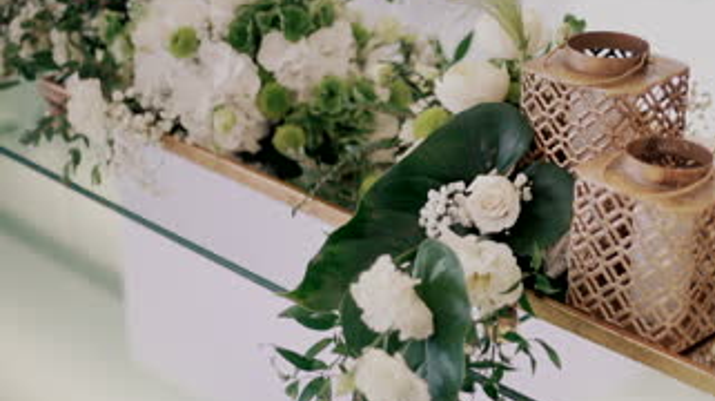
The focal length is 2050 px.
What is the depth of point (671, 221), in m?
1.616
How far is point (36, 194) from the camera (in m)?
2.177
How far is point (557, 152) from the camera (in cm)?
175.7
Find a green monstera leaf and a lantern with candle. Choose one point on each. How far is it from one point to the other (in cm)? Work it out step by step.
Green monstera leaf: pixel (410, 194), depth ≈ 174.0 cm
Lantern with candle: pixel (660, 241), depth ≈ 163.2 cm
Gap in the image plane ≈ 20.8 cm
Depth gap = 174.0 - 163.2 = 10.8 cm
Distance = √(gap in the image plane² + depth gap²) = √(20.8² + 10.8²) = 23.4 cm
